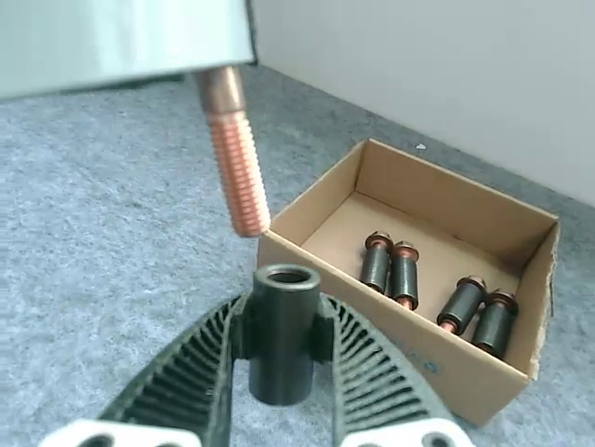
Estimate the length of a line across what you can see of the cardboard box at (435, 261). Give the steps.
Real size ≈ 16.7 cm
Edges: (323, 176), (542, 343)
Size in pixels = √((542 − 323)² + (343 − 176)²) = 275 px
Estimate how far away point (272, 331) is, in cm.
11.0
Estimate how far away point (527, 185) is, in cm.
42.1
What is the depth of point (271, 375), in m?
0.113
